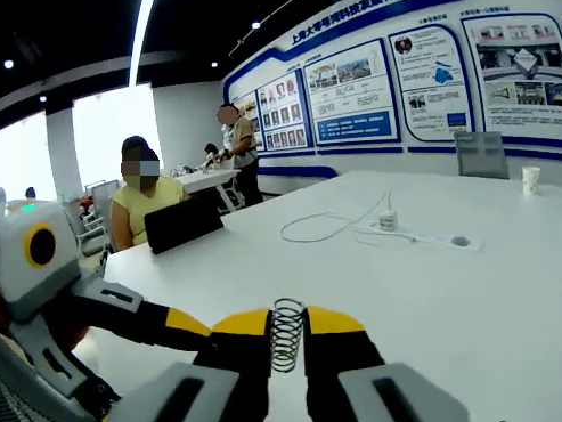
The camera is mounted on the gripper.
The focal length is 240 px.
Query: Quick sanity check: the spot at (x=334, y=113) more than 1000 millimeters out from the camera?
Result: yep
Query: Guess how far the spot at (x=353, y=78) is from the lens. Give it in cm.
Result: 218.3 centimeters
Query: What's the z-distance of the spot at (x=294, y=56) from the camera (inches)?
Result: 107.0 inches
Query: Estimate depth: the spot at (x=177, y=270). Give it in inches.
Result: 18.7 inches
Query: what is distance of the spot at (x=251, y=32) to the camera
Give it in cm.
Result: 285.1 centimeters
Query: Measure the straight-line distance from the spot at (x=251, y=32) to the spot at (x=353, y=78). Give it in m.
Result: 1.889 meters
